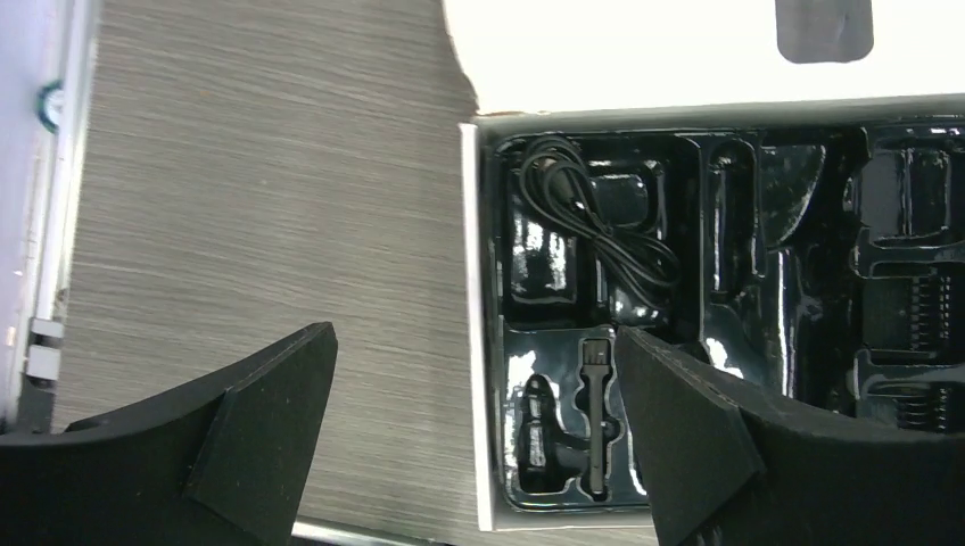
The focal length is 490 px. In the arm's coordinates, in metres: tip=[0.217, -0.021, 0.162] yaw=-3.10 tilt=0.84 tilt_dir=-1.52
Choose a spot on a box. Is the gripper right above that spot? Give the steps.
Box: pixel (615, 67)
Where the gripper would land: (477, 306)
Offset right in the picture: about 0.065 m
Offset up in the picture: about 0.112 m
Picture right, in the arm's axes = (cos(yaw), sin(yaw)) = (cos(-3.10), sin(-3.10)) = (-0.999, -0.042)
Picture up, in the arm's axes = (-sin(yaw), cos(yaw)) = (0.042, -0.999)
Move = offset right * picture right + offset up * picture up = 0.065 * (-0.999, -0.042) + 0.112 * (0.042, -0.999) = (-0.060, -0.115) m
New position = tip + move = (0.217, -0.021) + (-0.060, -0.115) = (0.157, -0.136) m
Distance to move = sqrt((-0.060)^2 + (-0.115)^2) = 0.130 m
Lined up (within 0.02 m)? 0.130 >= 0.02, so no
